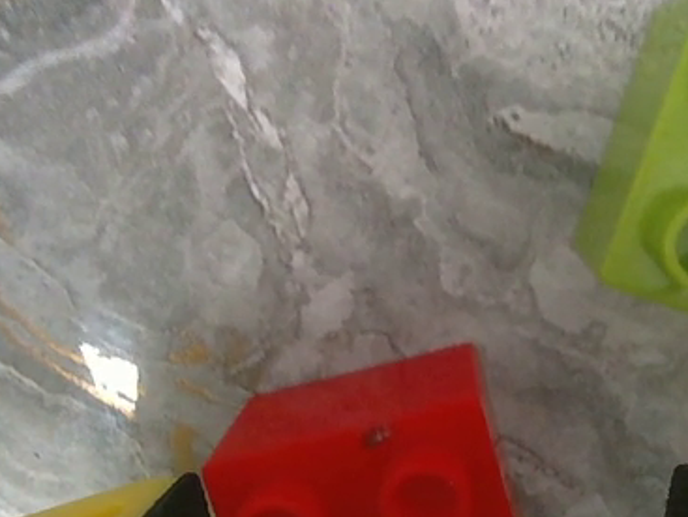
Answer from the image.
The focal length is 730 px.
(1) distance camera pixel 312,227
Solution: Estimated at 3.7 in.
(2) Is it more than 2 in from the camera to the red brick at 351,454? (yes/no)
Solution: Yes.
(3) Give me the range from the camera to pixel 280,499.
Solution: I'd say 3.1 in.
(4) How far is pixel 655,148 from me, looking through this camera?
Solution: It's about 2.7 in away.
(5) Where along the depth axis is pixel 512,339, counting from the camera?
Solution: Roughly 3.7 in.
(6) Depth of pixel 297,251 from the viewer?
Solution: Somewhere near 3.8 in.
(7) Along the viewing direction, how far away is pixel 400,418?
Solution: That's 3.1 in.
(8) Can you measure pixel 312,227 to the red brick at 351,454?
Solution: Somewhere around 1.2 in.
